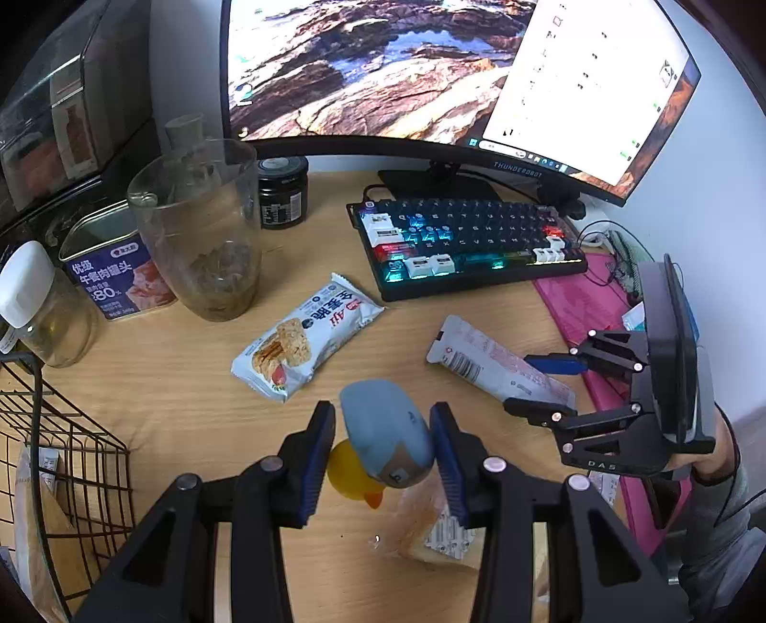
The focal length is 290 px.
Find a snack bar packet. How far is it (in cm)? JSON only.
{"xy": [307, 336], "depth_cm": 19.1}
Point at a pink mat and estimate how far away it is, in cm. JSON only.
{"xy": [589, 297], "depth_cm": 32.3}
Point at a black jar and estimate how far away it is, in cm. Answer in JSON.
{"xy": [283, 192], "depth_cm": 24.6}
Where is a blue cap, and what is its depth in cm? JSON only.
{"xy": [388, 427], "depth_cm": 9.8}
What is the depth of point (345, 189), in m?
0.342
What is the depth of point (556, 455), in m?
0.204
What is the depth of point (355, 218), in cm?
27.0
